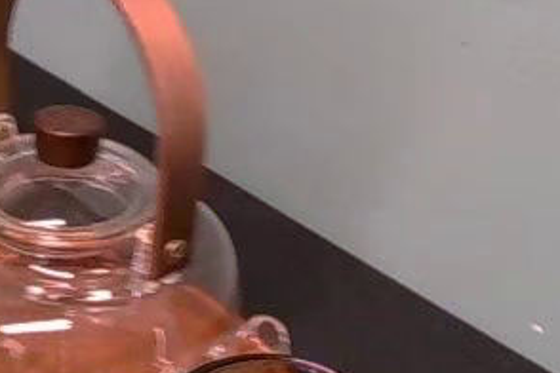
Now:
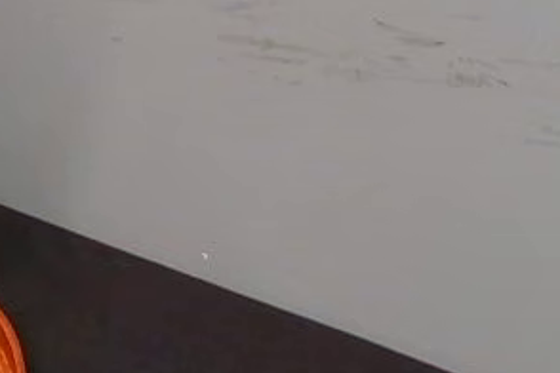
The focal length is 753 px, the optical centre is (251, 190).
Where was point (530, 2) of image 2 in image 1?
out of view
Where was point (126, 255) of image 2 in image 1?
[432, 308]
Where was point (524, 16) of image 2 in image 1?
out of view
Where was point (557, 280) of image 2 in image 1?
out of view
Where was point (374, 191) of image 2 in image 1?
out of view
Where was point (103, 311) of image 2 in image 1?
out of view
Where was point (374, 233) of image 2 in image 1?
out of view
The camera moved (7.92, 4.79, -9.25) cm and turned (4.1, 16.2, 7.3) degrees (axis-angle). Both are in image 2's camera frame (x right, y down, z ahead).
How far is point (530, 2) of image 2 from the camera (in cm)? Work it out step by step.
In image 1: out of view, so can't triangulate
Depth ≈ 38.2 cm
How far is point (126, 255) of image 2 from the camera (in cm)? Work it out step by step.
In image 1: (432, 308)
Lens distortion: small
Corrected for the turn = (432, 308) rotated by (-4.1, -16.2, -7.3) degrees = (234, 350)
Parallax in x = 234 - 126 = 108 px
Pixels from centre = 234 - 251 = -17 px
Depth = (focal length * move right - pixels from centre * move ahead) / parallax = (753 * 7.92 - (-17) * (-9.25)) / 108 = (5963.76 - 157.25) / 108 = 5806.51 / 108 = 53.8 cm
